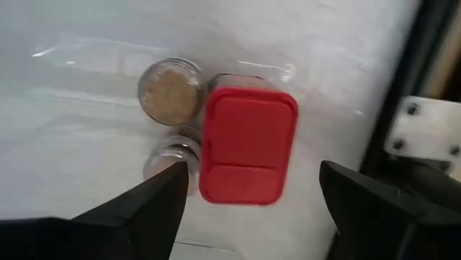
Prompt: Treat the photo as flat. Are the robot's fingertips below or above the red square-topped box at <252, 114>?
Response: Below

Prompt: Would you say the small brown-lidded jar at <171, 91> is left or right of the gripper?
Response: left

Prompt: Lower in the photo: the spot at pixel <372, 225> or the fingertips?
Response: The spot at pixel <372, 225>

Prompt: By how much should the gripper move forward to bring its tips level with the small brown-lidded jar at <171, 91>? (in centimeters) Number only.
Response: 4.5

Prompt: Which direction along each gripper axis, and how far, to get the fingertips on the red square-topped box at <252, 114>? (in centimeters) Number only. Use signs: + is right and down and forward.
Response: [-0.2, -2.3, 1.5]

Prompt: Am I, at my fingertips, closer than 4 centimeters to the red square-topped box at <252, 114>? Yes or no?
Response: Yes

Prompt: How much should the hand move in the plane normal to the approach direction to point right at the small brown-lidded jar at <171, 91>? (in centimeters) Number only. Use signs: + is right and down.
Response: [-4.9, -2.8]

